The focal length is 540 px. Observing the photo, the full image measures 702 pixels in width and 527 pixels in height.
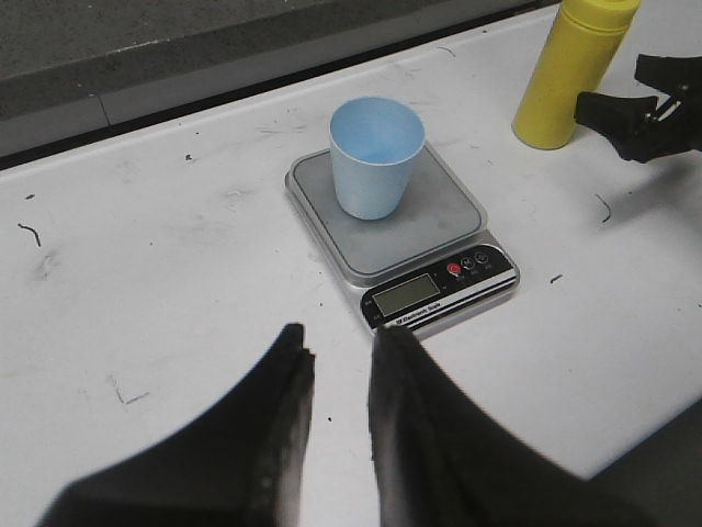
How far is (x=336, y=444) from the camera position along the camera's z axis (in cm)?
38.7

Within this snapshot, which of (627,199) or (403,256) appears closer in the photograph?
(403,256)

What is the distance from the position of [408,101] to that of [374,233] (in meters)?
0.229

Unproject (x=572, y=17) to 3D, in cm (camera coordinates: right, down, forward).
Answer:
(19.2, -19.3, 47.3)

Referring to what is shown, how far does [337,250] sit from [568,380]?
210mm

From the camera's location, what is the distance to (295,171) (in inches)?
19.36

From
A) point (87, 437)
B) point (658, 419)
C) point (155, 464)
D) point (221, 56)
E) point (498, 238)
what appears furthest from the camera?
point (221, 56)

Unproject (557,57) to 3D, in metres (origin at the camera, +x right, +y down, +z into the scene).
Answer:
(0.191, -0.168, 0.504)

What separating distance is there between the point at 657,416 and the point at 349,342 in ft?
0.794

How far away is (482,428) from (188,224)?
1.477 ft

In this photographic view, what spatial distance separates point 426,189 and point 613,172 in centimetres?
22.4

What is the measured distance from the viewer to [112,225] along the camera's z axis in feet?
1.603

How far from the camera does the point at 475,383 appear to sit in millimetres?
420

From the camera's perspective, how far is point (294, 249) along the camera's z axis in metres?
0.485

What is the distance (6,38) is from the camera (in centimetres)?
48.4

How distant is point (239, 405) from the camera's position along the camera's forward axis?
8.3cm

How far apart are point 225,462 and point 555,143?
57.4 centimetres

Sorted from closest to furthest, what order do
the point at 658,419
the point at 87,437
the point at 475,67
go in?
the point at 87,437
the point at 658,419
the point at 475,67

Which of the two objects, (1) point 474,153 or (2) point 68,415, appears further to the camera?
(1) point 474,153

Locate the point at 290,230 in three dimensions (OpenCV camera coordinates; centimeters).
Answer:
(-5.7, -0.8, 49.9)

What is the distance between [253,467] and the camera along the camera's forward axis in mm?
65

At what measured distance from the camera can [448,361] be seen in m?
0.429
